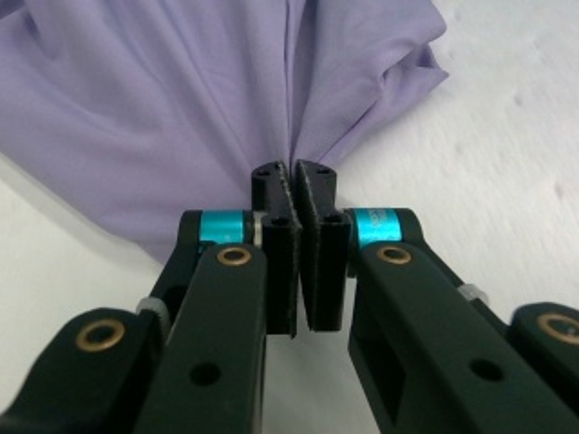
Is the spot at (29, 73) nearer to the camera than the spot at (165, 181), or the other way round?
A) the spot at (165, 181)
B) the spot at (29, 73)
A
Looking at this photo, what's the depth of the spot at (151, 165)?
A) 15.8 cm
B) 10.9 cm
B
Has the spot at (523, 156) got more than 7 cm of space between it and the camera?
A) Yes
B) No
A
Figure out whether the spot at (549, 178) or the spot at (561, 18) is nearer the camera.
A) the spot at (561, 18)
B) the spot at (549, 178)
B
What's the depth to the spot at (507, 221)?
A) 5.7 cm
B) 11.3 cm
B
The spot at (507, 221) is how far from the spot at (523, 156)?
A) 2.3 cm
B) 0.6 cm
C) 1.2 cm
A
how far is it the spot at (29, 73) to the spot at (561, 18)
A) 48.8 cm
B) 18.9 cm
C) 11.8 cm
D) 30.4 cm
B
